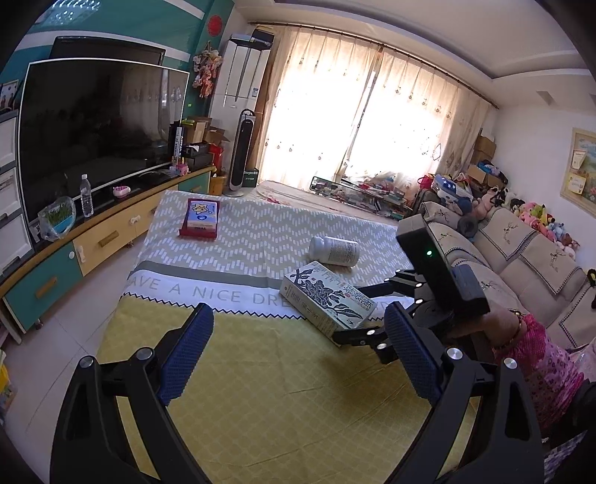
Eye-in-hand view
depth margin point (478, 229) over point (246, 418): 66.8 inches
depth margin point (351, 296) over point (230, 417): 5.3 inches
depth margin point (168, 296) over point (364, 394): 1.9 inches
depth of point (352, 117): 96.3 inches
